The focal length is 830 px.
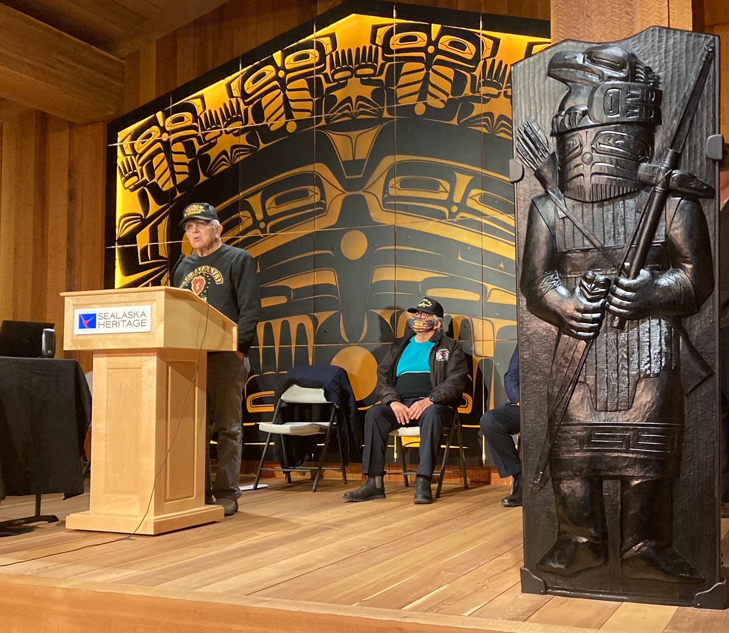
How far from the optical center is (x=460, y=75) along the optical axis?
6.21 meters

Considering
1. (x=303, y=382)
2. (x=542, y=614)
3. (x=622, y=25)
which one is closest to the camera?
(x=542, y=614)

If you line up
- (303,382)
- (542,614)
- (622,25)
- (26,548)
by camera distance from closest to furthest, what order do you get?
(542,614) < (622,25) < (26,548) < (303,382)

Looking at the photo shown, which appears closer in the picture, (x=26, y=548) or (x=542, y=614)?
(x=542, y=614)

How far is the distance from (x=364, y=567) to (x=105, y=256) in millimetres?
5046

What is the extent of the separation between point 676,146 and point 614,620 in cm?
135

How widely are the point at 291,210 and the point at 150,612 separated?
4.60m

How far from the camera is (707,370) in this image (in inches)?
94.3

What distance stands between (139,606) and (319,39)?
205 inches

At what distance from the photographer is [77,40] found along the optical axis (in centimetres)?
690

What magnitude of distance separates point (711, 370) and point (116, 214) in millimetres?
5895

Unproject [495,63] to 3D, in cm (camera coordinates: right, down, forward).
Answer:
(97, -186, 611)

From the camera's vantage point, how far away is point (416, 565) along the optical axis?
3.02 metres

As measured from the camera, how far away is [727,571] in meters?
2.72

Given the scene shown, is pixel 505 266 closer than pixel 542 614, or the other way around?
pixel 542 614

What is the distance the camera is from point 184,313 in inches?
151

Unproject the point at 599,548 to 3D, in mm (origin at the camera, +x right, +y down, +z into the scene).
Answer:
(697, 686, 2459)

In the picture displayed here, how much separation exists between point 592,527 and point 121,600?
1417 mm

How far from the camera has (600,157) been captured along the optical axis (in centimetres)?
249

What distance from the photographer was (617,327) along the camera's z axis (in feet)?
8.16

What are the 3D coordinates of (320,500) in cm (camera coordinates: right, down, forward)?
(-27, 112, 505)

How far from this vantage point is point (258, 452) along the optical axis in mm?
6566

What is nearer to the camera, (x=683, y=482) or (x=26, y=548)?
(x=683, y=482)
